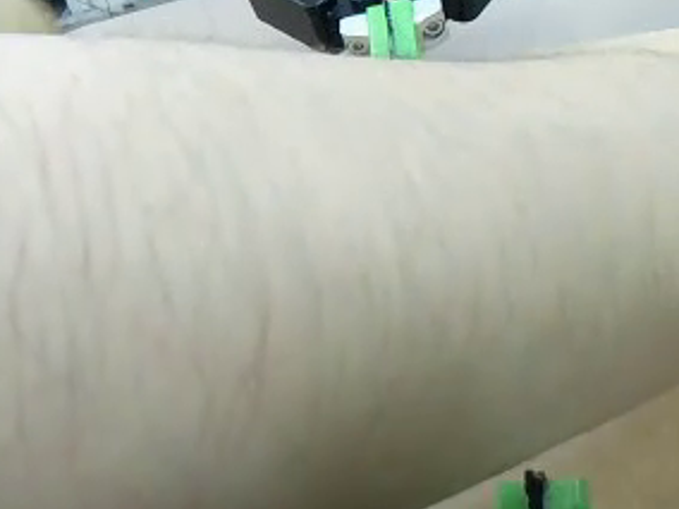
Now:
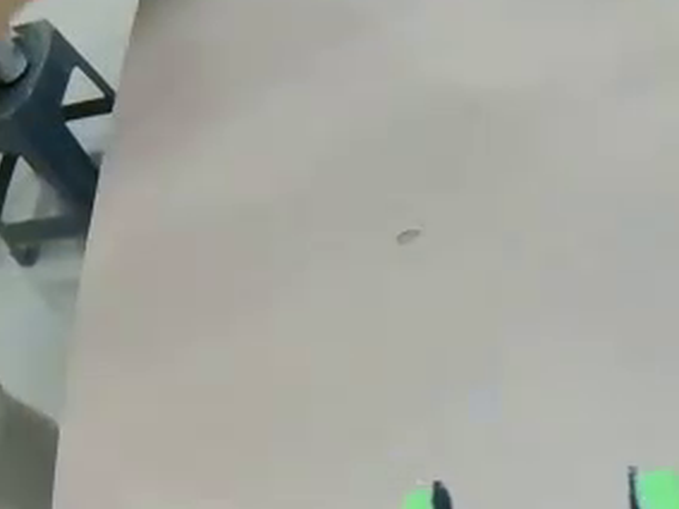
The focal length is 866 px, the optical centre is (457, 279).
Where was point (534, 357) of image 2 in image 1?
out of view
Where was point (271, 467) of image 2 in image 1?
out of view
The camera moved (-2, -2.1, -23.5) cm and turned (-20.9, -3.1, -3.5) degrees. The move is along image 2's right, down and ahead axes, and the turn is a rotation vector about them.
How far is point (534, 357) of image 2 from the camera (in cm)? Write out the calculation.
Match in image 1: out of view, so can't triangulate
Depth ≈ 51.5 cm
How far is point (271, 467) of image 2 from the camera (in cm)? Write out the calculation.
Match in image 1: out of view, so can't triangulate
Depth ≈ 50.2 cm
